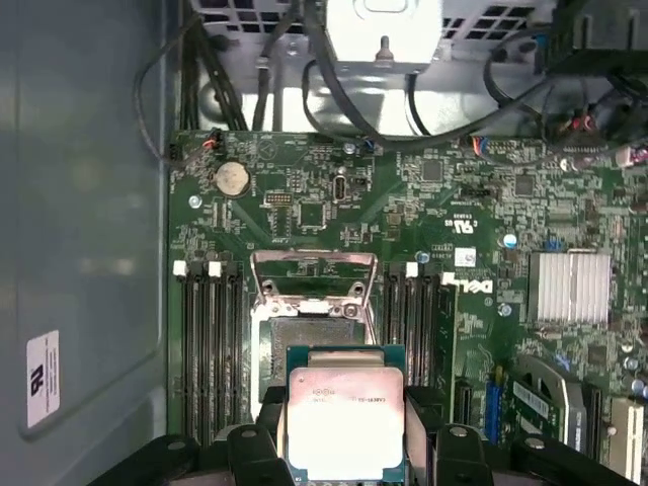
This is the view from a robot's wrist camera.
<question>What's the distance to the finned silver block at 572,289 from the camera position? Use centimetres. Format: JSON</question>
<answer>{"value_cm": 24.4}</answer>
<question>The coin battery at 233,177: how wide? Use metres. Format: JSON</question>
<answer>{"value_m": 0.022}</answer>
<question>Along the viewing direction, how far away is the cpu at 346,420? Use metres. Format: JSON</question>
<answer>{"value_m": 0.149}</answer>
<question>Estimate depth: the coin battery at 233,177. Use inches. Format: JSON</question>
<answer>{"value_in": 9.6}</answer>
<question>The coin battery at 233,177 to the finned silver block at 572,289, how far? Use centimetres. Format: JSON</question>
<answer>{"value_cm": 21.9}</answer>
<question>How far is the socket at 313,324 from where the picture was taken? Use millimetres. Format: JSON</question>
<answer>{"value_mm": 249}</answer>
